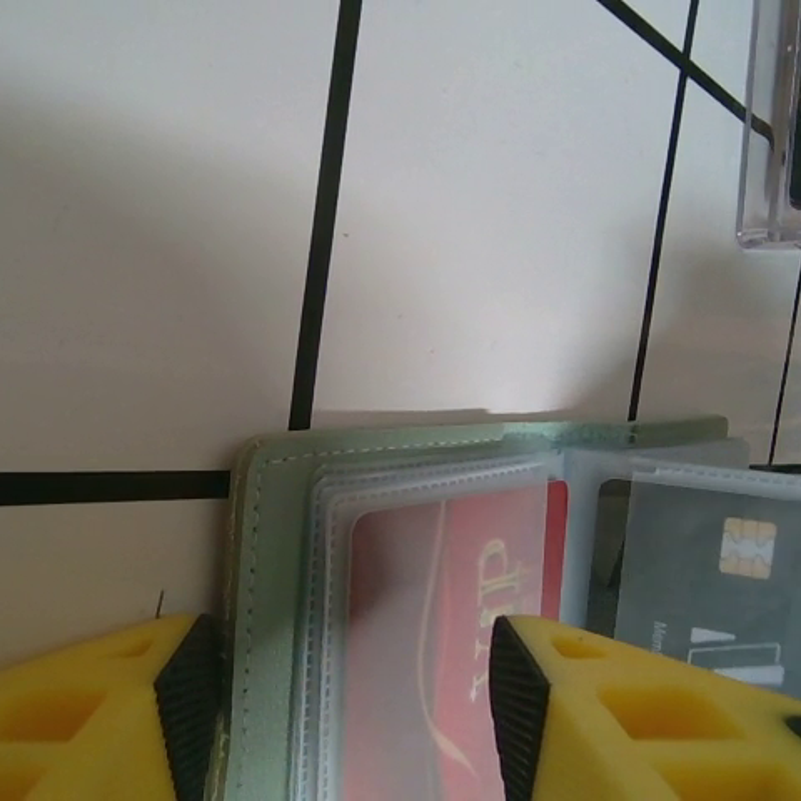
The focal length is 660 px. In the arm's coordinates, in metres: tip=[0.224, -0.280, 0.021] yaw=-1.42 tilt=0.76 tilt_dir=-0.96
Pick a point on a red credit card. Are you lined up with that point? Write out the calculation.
Red credit card: pixel (454, 618)
Spot straight below the gripper: (326, 628)
Offset right in the picture: about 0.026 m
Offset up in the picture: about -0.005 m
Picture right, in the arm's axes = (cos(yaw), sin(yaw)) = (cos(-1.42), sin(-1.42)) = (0.150, -0.989)
Picture up, in the arm's axes = (-sin(yaw), cos(yaw)) = (0.989, 0.150)
Move = offset right * picture right + offset up * picture up = 0.026 * (0.150, -0.989) + (-0.005) * (0.989, 0.150) = (-0.001, -0.026) m
New position = tip + move = (0.224, -0.280) + (-0.001, -0.026) = (0.223, -0.306) m
Length of the move = sqrt((-0.001)^2 + (-0.026)^2) = 0.026 m
Lined up (within 0.02 m)? 0.026 >= 0.02, so no
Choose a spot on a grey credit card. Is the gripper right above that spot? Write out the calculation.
Grey credit card: pixel (748, 601)
Spot straight below the gripper: (326, 628)
Offset right in the picture: about 0.065 m
Offset up in the picture: about -0.003 m
Picture right, in the arm's axes = (cos(yaw), sin(yaw)) = (cos(-1.42), sin(-1.42)) = (0.150, -0.989)
Picture up, in the arm's axes = (-sin(yaw), cos(yaw)) = (0.989, 0.150)
Move = offset right * picture right + offset up * picture up = 0.065 * (0.150, -0.989) + (-0.003) * (0.989, 0.150) = (0.007, -0.065) m
New position = tip + move = (0.224, -0.280) + (0.007, -0.065) = (0.231, -0.345) m
Length of the move = sqrt(0.007^2 + (-0.065)^2) = 0.065 m
Lined up (within 0.02 m)? 0.065 >= 0.02, so no
